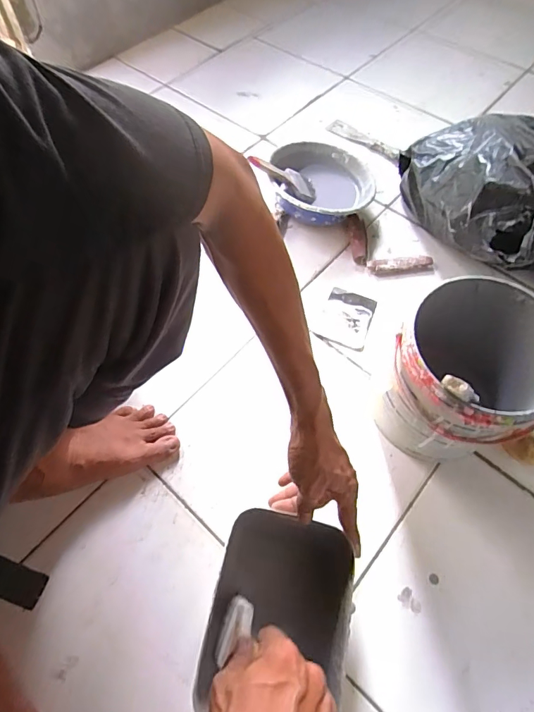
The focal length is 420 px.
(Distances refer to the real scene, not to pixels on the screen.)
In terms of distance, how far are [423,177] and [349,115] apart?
0.315 metres

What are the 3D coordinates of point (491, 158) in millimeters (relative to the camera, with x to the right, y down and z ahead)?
(332, -299, 640)

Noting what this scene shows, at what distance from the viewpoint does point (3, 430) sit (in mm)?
305

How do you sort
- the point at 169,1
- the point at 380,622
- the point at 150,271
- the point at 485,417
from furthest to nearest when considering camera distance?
the point at 169,1, the point at 380,622, the point at 485,417, the point at 150,271

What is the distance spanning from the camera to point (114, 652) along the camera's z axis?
1.609 feet

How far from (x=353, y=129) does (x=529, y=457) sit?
2.393 feet

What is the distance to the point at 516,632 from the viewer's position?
0.525 metres

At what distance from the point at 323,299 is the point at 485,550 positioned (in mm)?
410

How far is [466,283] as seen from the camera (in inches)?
21.70

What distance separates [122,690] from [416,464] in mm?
437

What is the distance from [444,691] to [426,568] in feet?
0.383

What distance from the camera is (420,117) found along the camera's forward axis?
956 mm

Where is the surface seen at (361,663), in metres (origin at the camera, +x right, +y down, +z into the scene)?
(0.103, 0.338, 0.503)

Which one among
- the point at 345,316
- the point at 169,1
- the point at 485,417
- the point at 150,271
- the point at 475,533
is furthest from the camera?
the point at 169,1

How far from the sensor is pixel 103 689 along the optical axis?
47.3 cm

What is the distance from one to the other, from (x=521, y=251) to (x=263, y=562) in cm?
54.0

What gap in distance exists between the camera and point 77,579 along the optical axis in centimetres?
51.7

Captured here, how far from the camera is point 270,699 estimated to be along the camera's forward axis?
0.284 meters

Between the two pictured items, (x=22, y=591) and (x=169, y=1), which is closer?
(x=22, y=591)

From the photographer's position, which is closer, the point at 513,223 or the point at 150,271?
the point at 150,271

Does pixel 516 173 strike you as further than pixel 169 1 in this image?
No

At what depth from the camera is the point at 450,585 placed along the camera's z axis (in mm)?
544

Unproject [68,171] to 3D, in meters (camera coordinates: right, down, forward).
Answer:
(-0.104, -0.097, 0.209)
